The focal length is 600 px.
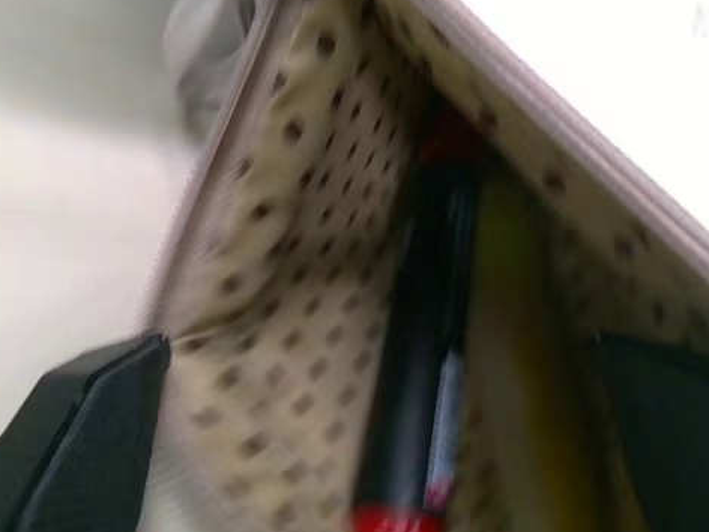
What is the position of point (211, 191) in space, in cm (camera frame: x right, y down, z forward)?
(-2.5, -1.3, 10.4)

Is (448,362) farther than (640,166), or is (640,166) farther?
(448,362)

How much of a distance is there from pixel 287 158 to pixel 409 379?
0.048 meters

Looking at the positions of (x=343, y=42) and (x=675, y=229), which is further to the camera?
(x=343, y=42)

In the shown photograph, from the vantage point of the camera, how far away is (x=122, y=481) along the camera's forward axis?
7.5 cm

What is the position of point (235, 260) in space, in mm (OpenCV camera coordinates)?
(-22, -1, 109)

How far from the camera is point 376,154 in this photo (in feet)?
0.399

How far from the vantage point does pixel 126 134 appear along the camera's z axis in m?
0.126

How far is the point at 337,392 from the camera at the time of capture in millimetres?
117

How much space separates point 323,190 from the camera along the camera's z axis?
4.69 inches

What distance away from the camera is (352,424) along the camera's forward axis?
0.380 feet

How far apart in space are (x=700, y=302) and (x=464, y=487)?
0.064m

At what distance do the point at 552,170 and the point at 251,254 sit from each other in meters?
0.056

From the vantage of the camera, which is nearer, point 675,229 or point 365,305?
point 675,229

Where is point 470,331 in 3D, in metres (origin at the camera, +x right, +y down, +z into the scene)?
(0.025, 0.014, 0.129)

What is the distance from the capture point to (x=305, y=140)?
0.360 ft

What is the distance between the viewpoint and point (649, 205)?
0.230 ft

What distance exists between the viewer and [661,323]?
3.44 inches

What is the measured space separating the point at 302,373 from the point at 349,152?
0.144 feet

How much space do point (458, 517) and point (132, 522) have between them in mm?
70

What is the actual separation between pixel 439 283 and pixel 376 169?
1.06 inches
